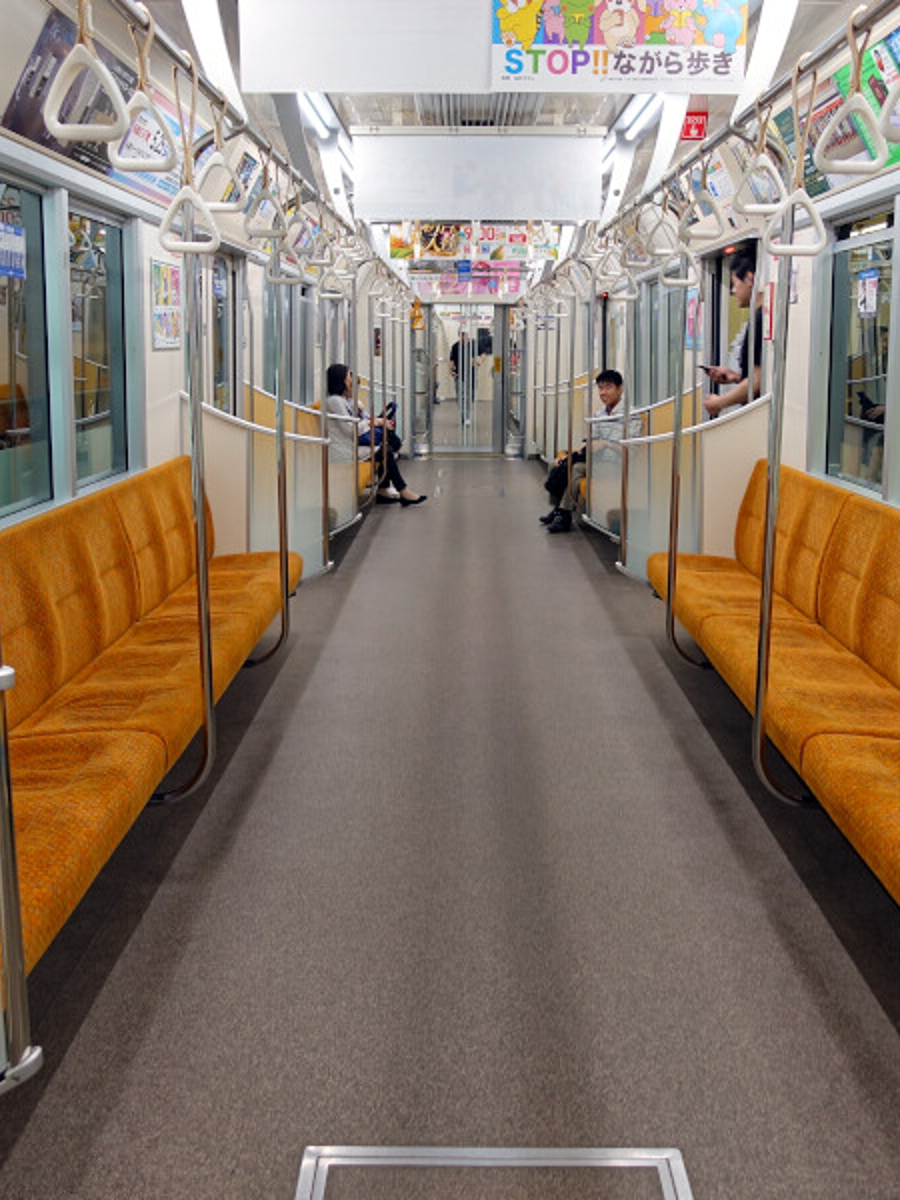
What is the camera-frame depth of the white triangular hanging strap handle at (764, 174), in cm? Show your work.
Edges: (766, 140), (742, 213)
Actual span parallel to the image plane ≈ 18.2 cm
Span in pixels = √((766 - 742)² + (213 - 140)²) = 77 px
Focal length ≈ 1200 px
Distance = focal length · actual span / span in pixels = 1200 · 18.2 / 77 = 283.6 cm
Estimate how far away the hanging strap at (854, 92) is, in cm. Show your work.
Edges: (853, 18), (814, 164)
Actual span parallel to the image plane ≈ 25.0 cm
Span in pixels = √((853 - 814)² + (164 - 18)²) = 151 px
Distance = focal length · actual span / span in pixels = 1200 · 25.0 / 151 = 198.7 cm
